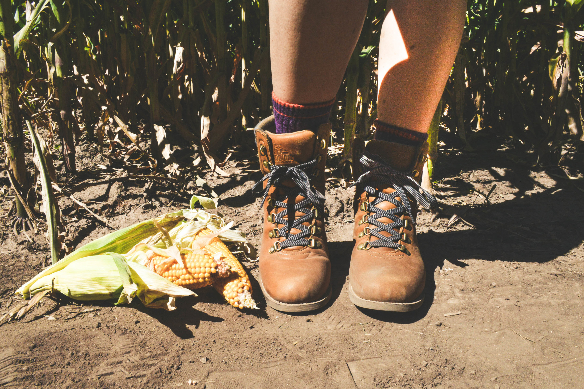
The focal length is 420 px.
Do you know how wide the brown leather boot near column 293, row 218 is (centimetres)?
approximately 8.8 cm

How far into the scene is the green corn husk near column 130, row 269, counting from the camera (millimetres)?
approximately 519 mm

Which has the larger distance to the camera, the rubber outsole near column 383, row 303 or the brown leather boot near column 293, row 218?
the brown leather boot

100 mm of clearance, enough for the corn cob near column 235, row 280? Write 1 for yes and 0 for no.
1

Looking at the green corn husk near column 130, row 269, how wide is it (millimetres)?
approximately 103 mm

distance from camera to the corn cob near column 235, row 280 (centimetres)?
approximately 55.3 cm

